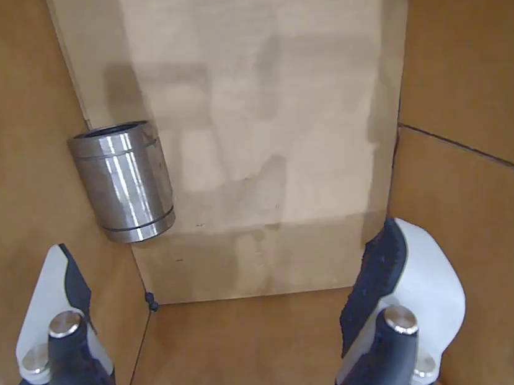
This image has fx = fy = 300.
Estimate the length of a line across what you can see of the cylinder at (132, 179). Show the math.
Actual span ~ 5.3 cm
Edge pixels: (88, 196), (166, 167)
Span in the image = sqrt((166 - 88)**2 + (196 - 167)**2) = 83 px
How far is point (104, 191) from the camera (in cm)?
18.1
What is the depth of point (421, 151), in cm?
18.5
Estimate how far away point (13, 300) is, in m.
0.121
